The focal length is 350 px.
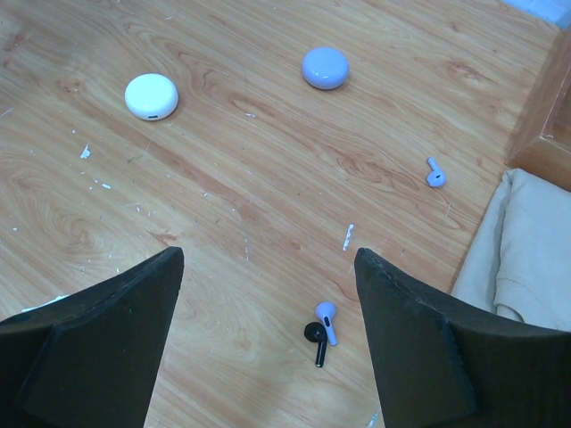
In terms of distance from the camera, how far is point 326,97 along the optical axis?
1.208 ft

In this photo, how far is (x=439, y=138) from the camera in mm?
359

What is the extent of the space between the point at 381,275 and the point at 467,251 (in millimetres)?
241

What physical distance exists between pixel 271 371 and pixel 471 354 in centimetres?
22.6

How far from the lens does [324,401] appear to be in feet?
0.838

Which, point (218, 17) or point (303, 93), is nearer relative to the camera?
point (303, 93)

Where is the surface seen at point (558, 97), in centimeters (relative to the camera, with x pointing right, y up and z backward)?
(26.3, 10.9, -32.9)

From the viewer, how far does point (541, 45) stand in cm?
43.0

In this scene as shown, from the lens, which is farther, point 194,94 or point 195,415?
point 194,94

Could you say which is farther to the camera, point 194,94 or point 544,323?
point 194,94

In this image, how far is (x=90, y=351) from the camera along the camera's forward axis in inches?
3.11

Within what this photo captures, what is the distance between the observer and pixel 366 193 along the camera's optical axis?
12.88 inches

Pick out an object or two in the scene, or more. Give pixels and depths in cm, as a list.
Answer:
- lilac earbud (327, 320): 26.6 cm
- black earbud (315, 340): 26.7 cm
- white case (151, 96): 32.8 cm
- lilac case (325, 68): 35.9 cm

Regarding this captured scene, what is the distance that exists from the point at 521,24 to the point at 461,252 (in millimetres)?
340

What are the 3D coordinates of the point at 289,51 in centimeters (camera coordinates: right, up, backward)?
(0.7, 18.2, -39.1)

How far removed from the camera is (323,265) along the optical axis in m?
0.296

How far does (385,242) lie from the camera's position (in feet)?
1.015

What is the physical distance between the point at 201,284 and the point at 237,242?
0.046m
